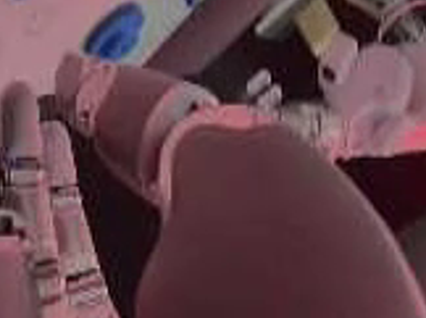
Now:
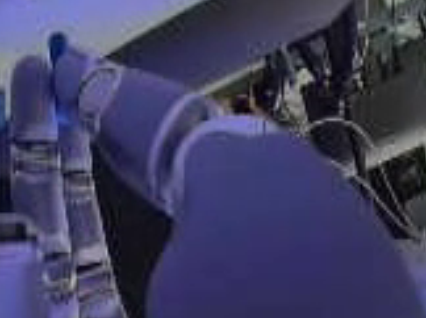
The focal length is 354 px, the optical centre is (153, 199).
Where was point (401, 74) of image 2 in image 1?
out of view
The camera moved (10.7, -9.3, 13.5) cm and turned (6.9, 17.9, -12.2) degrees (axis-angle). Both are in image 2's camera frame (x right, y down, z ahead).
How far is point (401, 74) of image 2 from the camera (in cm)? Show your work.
Same point in image 1: out of view, so can't triangulate
Depth by eye ~ 124.1 cm
